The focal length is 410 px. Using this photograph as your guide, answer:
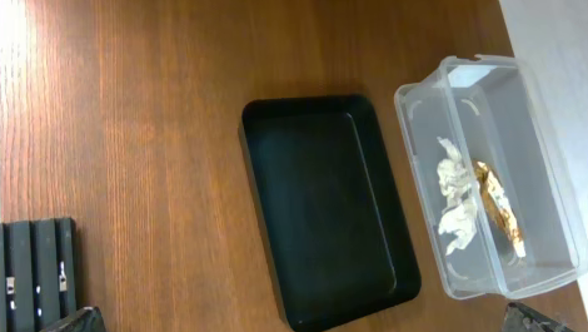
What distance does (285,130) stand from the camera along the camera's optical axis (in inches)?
20.53

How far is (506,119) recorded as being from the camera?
0.642 meters

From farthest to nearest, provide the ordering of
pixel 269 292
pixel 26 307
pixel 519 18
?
pixel 519 18, pixel 269 292, pixel 26 307

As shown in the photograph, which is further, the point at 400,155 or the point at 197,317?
the point at 400,155

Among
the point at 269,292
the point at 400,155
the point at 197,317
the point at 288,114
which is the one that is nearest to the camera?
the point at 197,317

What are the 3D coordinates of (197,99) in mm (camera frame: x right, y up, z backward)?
(-114, 78, -489)

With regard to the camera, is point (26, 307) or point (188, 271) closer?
point (26, 307)

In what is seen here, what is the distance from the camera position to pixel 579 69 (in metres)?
0.654

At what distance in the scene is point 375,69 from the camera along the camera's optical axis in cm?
61.1

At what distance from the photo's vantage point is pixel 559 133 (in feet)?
2.268

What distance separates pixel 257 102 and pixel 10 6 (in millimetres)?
273

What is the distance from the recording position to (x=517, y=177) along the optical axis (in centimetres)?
63.5

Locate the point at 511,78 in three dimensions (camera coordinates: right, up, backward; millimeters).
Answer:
(337, 136, -622)

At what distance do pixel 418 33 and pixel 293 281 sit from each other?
45.6 centimetres

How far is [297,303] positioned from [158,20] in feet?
1.225

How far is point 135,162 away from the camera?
1.450 ft

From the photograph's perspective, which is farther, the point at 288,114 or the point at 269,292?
the point at 288,114

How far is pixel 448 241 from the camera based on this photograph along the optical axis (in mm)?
563

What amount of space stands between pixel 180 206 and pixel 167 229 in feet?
0.097

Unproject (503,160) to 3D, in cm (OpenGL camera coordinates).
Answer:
(34.2, 0.8, -64.9)

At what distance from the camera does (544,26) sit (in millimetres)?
707

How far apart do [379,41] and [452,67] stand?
0.412 ft

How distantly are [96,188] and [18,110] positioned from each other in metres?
0.107
